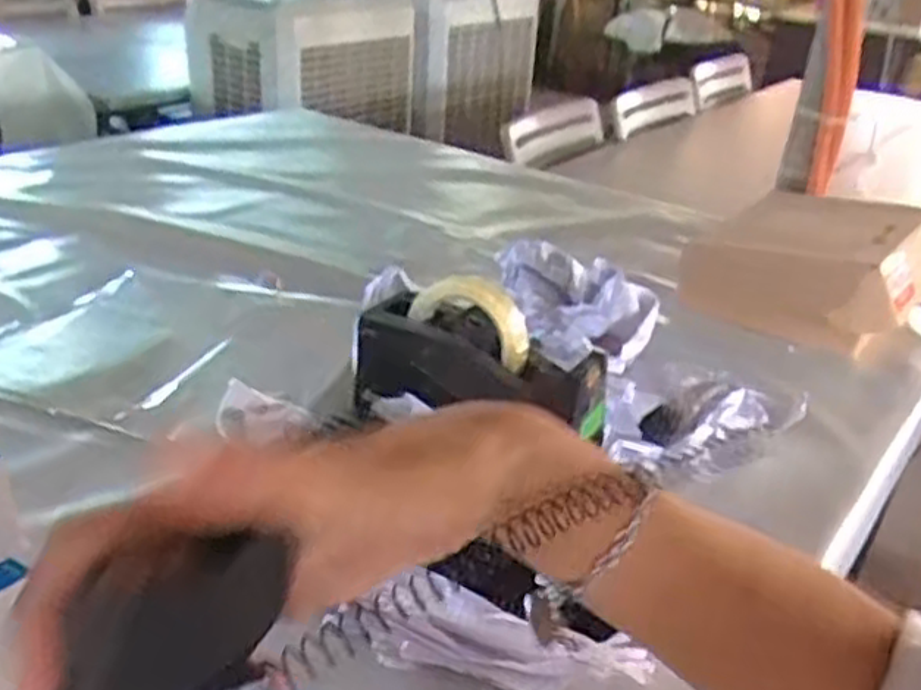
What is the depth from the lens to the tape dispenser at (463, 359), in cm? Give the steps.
Edge pixels: (356, 341), (606, 368)
Actual size across the line of sight ≈ 20.7 cm
Size in pixels = √((606 - 356)² + (368 - 341)²) = 251 px
Focal length ≈ 920 px
Depth = focal length × actual size / size in pixels = 920 × 20.7 / 251 = 75.9 cm
